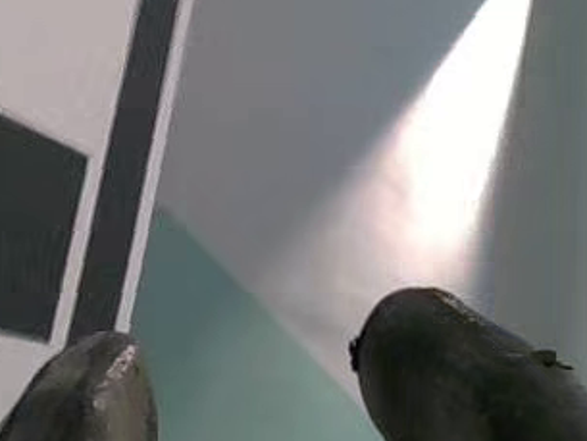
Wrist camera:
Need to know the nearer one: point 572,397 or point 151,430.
Point 572,397

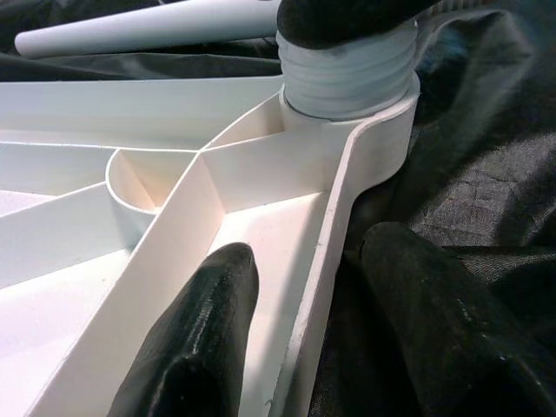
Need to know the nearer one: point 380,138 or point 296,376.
Point 296,376

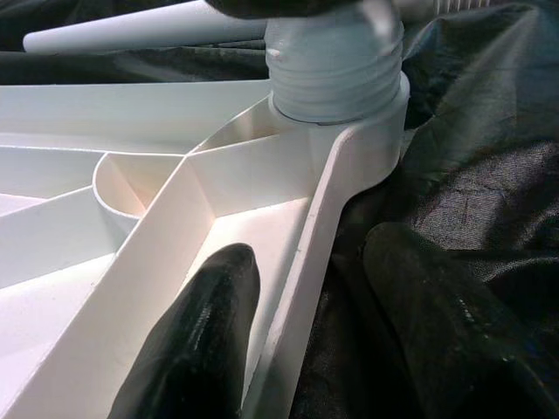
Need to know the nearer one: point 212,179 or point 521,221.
Point 521,221

